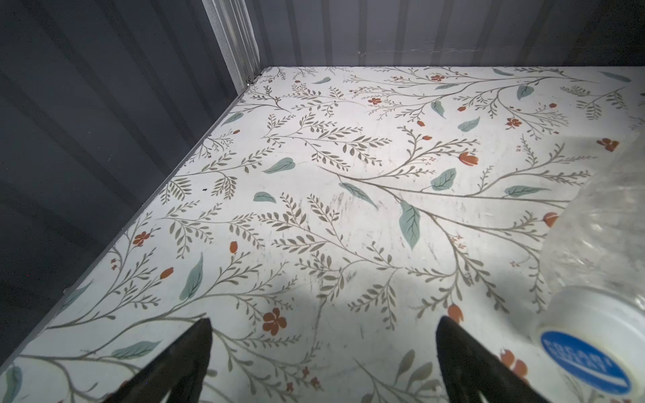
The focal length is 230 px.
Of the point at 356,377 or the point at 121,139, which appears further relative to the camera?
the point at 121,139

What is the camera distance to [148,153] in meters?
0.284

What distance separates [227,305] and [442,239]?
0.503ft

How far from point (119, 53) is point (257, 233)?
0.246 metres

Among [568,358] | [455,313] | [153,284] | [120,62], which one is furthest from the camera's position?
[120,62]

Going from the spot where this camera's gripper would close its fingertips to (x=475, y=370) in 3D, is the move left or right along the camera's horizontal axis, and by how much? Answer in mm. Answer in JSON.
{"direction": "right", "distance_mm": 49}

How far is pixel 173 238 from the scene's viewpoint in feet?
0.611

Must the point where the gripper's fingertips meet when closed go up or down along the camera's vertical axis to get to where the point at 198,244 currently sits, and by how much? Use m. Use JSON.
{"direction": "up", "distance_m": 0.019}

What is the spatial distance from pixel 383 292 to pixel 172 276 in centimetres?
15.1

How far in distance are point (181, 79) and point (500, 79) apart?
416 millimetres

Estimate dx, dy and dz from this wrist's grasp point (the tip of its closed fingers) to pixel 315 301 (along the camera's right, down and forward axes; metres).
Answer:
(-0.004, 0.008, 0.050)

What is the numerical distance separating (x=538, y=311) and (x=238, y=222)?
8.13 inches

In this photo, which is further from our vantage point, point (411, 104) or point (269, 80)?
point (269, 80)

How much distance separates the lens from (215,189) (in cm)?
21.5

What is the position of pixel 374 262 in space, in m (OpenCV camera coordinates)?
(0.035, 0.039, 0.155)

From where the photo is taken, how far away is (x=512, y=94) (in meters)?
0.252

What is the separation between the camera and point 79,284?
0.172 meters

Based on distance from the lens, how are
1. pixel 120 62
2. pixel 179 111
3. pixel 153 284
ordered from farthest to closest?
1. pixel 179 111
2. pixel 120 62
3. pixel 153 284

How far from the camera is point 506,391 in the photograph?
6.0 cm

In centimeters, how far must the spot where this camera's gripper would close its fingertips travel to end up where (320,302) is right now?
5.0

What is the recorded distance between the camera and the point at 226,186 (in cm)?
21.6

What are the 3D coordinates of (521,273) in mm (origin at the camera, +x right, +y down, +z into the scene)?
(124, 41, 140)

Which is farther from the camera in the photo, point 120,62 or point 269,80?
point 269,80

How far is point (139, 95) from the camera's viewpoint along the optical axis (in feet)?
0.868

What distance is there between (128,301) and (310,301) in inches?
5.13

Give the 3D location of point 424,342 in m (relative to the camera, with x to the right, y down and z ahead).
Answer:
(0.056, 0.072, 0.124)

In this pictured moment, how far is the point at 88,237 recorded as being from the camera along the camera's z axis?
234 mm
